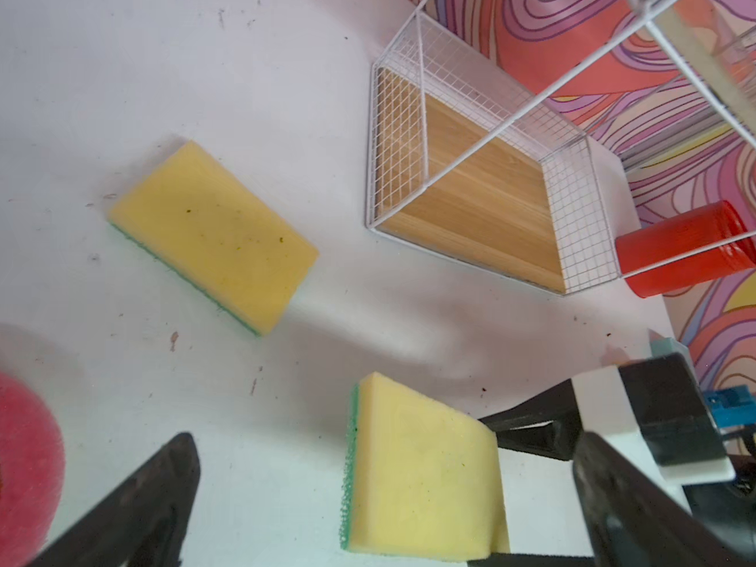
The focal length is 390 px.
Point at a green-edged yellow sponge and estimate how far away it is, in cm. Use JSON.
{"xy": [191, 213], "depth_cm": 24.5}
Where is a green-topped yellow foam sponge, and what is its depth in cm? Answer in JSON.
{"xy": [422, 478], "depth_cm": 19.2}
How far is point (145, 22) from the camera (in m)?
0.295
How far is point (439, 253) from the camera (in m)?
0.388
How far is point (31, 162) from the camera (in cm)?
22.3
